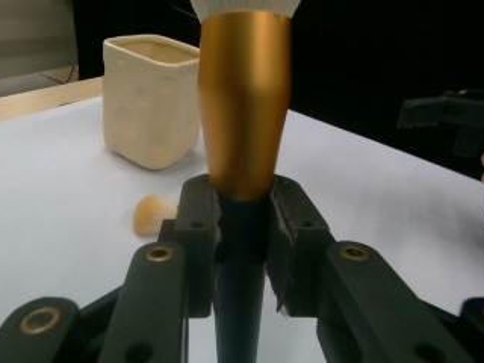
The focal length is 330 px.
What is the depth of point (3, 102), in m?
0.428
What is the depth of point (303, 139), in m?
0.459
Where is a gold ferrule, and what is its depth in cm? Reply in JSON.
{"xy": [245, 49], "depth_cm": 7.1}
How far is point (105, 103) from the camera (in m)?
0.310
